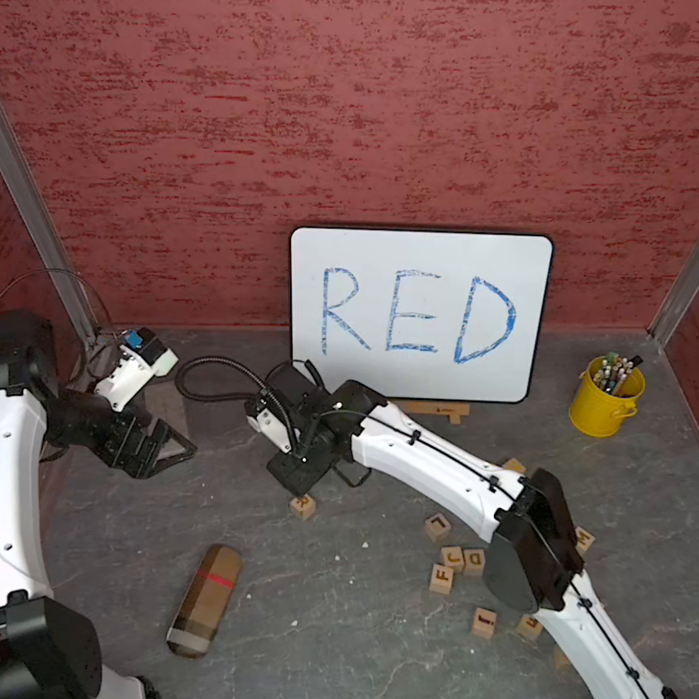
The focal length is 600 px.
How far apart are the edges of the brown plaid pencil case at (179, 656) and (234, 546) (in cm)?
16.5
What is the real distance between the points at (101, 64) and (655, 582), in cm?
112.0
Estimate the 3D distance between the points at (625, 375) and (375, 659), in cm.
56.6
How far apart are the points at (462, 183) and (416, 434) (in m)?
0.554
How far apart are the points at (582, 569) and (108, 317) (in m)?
1.035
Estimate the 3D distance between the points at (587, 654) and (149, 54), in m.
0.946
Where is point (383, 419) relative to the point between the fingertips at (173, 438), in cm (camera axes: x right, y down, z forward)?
25.6, -2.9, -9.8
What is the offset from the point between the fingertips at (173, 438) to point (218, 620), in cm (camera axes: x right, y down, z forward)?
3.5, 26.6, 10.1
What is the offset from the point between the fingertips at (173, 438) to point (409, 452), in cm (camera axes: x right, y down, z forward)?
28.1, 0.4, -12.5
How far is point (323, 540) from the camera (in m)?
0.945
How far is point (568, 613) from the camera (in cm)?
60.1
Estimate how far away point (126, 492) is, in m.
0.998
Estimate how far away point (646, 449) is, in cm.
105.7
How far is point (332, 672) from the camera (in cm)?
82.3
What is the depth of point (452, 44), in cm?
83.4
